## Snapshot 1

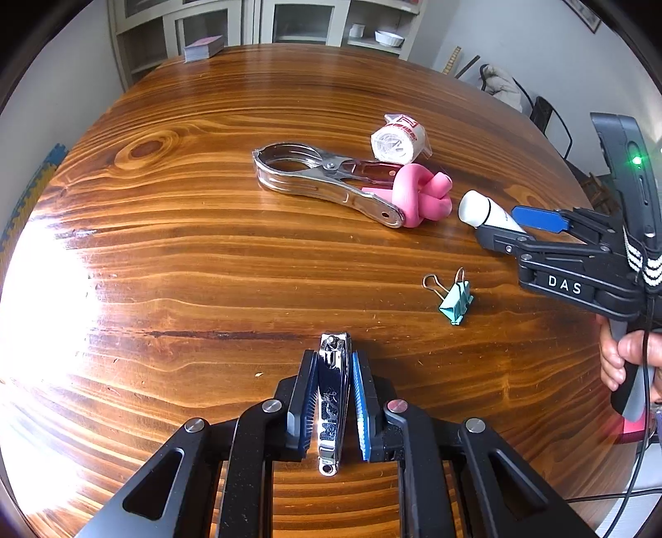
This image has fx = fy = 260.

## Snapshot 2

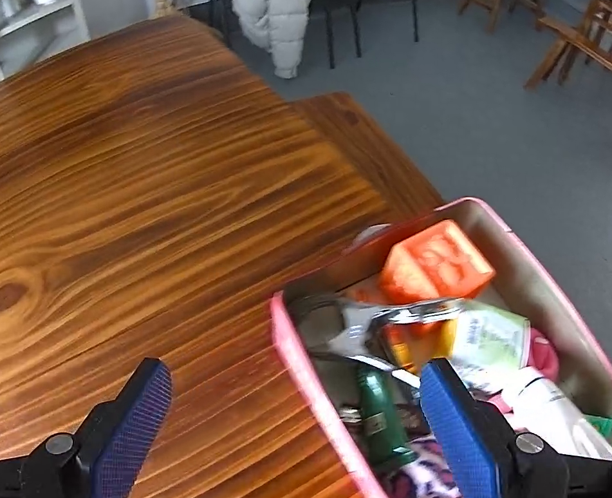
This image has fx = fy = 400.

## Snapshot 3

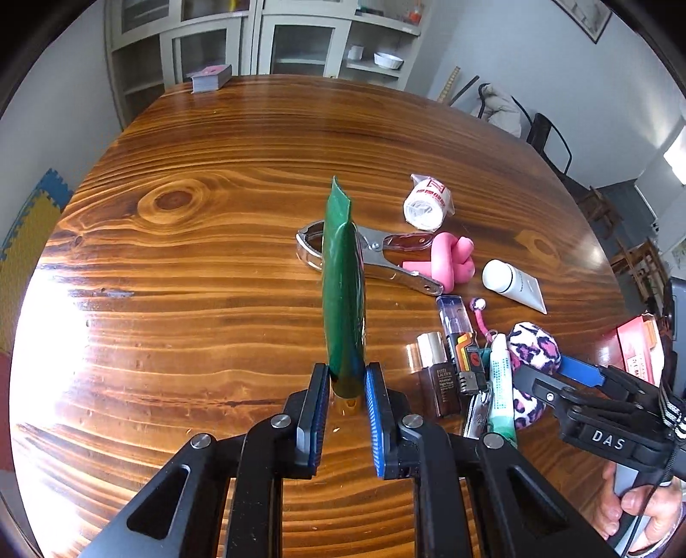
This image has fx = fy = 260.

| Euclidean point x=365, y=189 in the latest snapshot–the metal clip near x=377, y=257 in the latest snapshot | 4.1 inches |
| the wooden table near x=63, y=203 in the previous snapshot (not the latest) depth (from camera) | 12.8 inches |
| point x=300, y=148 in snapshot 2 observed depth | 15.0 inches |
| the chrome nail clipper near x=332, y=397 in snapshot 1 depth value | 4.0 inches |
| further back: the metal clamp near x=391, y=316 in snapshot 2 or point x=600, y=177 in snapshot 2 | point x=600, y=177 in snapshot 2 |
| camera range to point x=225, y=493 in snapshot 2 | 8.2 inches |
